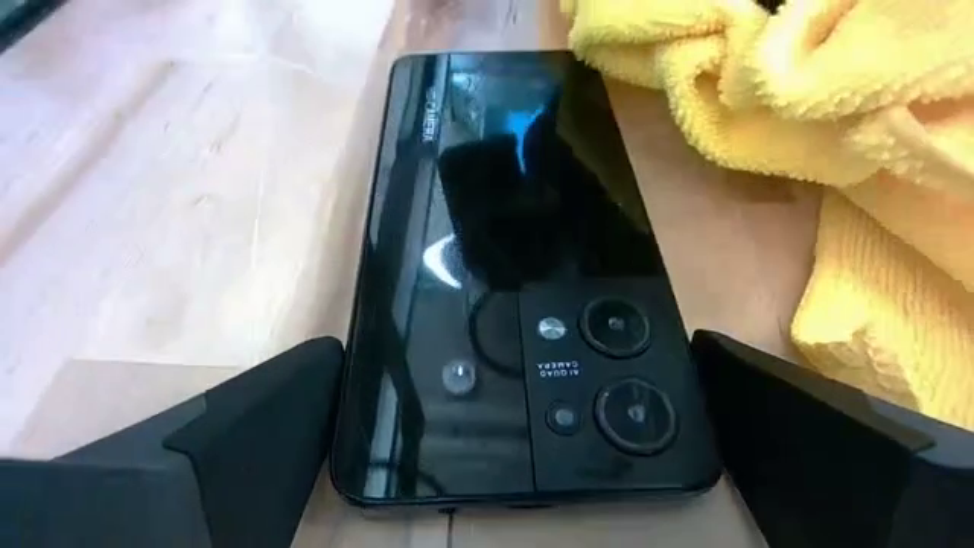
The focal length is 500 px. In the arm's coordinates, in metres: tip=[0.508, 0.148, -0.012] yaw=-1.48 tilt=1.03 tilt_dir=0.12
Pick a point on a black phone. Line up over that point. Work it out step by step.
Black phone: at (510, 274)
Going straight down, the gripper lands at: (531, 357)
Error right in the picture ≈ -0.004 m
Error up in the picture ≈ 0.009 m
Picture right, in the arm's axes = (cos(yaw), sin(yaw)) = (cos(-1.48), sin(-1.48)) = (0.091, -0.996)
Picture up, in the arm's axes = (-sin(yaw), cos(yaw)) = (0.996, 0.091)
Move = error right · picture right + error up · picture up = -0.004 · (0.091, -0.996) + 0.009 · (0.996, 0.091) = (0.009, 0.005) m
New position = tip + move = (0.508, 0.148) + (0.009, 0.005) = (0.517, 0.153) m
Length of the move = √(0.009² + 0.005²) = 0.010 m
Lined up already (within 0.02 m)? 0.010 < 0.02, so yes
